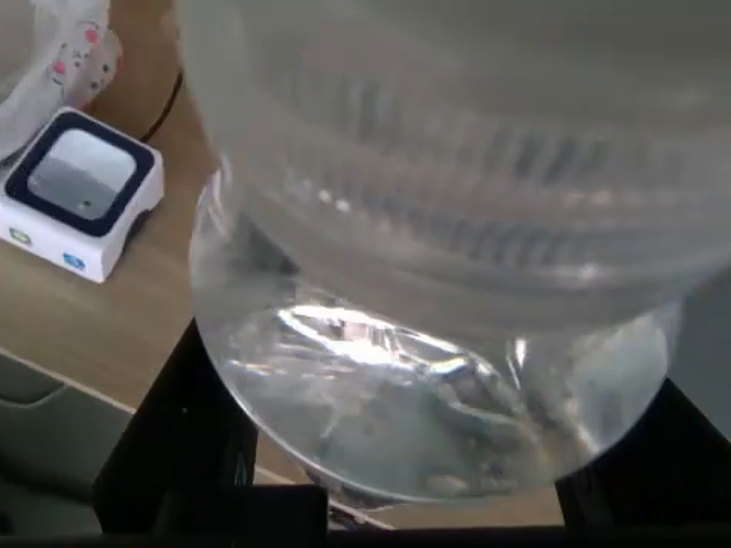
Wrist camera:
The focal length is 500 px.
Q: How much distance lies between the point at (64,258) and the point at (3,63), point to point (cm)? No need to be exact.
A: 22 centimeters
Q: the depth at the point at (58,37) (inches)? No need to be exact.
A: 17 inches
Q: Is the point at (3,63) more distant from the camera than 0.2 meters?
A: yes
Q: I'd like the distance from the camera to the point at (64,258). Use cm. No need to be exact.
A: 38 centimeters
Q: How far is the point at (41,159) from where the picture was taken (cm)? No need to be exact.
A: 39 centimeters
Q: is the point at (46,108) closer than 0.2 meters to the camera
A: no
